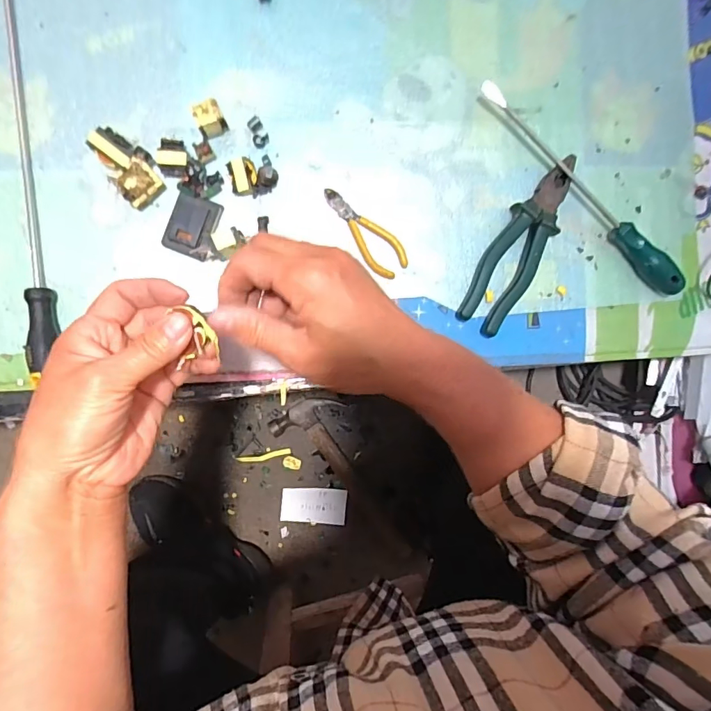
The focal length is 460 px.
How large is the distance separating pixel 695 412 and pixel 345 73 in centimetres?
67.2

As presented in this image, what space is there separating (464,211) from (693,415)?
50.7cm

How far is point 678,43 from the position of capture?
0.491m

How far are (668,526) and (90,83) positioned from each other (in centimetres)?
58.8

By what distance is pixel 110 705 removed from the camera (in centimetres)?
25.5

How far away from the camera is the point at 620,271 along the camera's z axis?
1.611 feet

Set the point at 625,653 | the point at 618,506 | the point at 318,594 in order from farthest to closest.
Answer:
the point at 318,594 → the point at 618,506 → the point at 625,653

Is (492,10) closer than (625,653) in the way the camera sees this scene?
No

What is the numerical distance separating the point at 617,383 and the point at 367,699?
0.753 m

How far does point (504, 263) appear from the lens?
47.6 centimetres

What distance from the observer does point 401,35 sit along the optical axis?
456 mm

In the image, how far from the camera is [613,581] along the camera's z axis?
257 mm

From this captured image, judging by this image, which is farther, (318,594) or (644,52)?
(318,594)

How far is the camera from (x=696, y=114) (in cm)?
49.4

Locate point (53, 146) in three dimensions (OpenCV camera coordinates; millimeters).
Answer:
(-288, -199, 434)

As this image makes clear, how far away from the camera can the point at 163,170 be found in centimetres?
43.3

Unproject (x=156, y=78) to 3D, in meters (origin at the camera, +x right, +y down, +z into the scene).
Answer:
(-0.192, -0.267, 0.439)

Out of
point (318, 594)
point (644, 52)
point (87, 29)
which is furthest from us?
point (318, 594)

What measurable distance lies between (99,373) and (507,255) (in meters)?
0.393

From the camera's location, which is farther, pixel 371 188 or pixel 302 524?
pixel 302 524

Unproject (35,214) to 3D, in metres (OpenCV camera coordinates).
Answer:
(-0.303, -0.133, 0.431)

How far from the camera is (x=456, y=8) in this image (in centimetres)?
45.8

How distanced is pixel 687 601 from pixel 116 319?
1.137 feet
